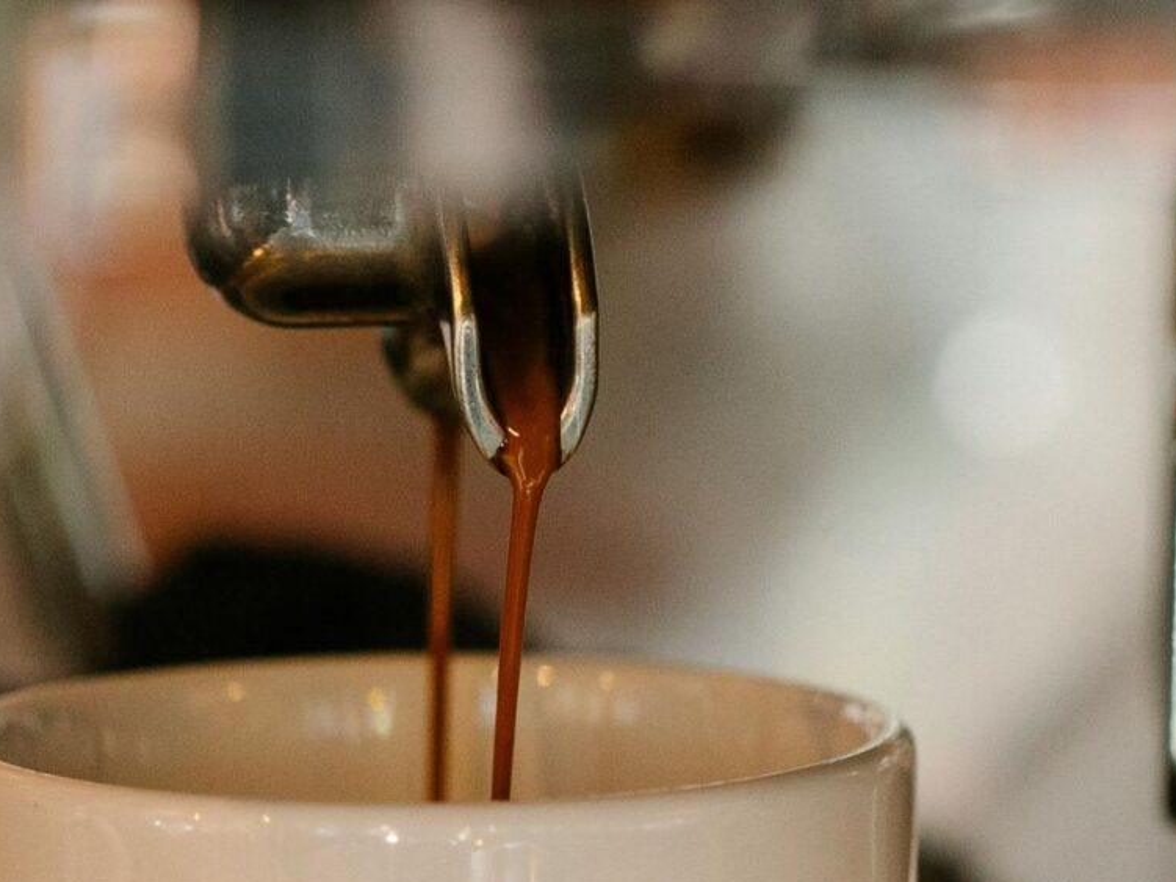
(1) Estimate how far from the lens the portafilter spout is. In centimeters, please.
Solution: 21.5
